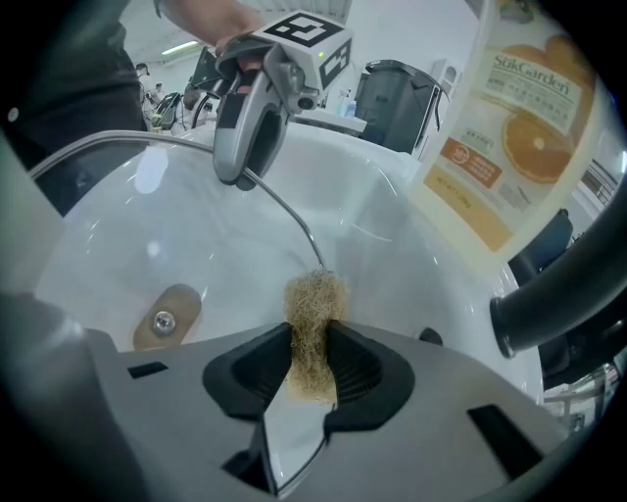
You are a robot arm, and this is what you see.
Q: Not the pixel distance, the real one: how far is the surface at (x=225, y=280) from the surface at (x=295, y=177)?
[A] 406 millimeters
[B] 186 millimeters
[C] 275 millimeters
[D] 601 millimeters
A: B
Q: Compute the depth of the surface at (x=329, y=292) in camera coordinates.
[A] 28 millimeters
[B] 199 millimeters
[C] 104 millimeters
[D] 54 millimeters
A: C
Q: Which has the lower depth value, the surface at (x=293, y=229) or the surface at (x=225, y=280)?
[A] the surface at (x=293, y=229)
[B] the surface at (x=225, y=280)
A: B
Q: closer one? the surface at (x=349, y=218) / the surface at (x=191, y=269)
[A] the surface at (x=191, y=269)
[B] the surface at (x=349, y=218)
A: A
